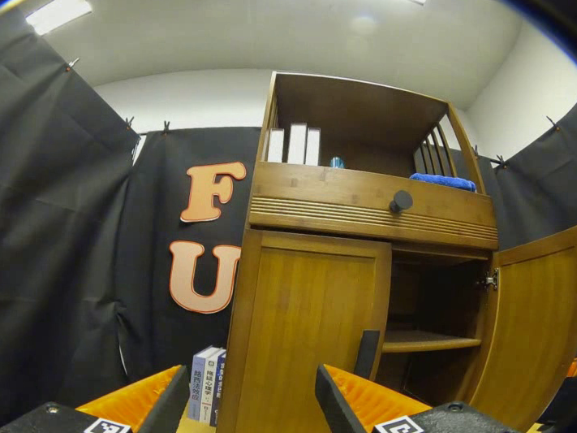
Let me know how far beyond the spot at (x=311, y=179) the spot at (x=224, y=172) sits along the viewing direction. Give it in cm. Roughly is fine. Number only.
57
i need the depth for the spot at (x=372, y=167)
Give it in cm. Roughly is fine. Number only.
93
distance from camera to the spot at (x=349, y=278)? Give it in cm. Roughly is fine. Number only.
43
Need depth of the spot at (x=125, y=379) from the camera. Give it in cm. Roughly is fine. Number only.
69
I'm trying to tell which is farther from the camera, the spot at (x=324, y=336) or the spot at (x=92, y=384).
spot at (x=92, y=384)
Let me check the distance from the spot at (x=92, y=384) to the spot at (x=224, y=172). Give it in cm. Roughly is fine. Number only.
112
